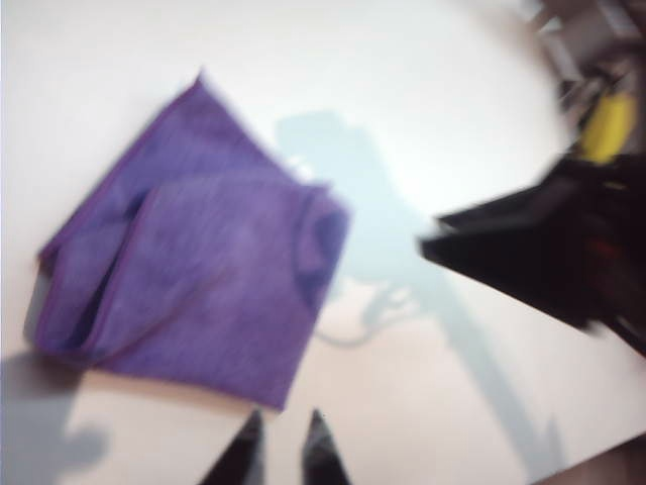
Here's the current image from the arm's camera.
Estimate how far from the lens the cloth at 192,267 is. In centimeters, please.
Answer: Roughly 24.4 cm.
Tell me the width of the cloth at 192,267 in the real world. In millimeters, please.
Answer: Roughly 158 mm.
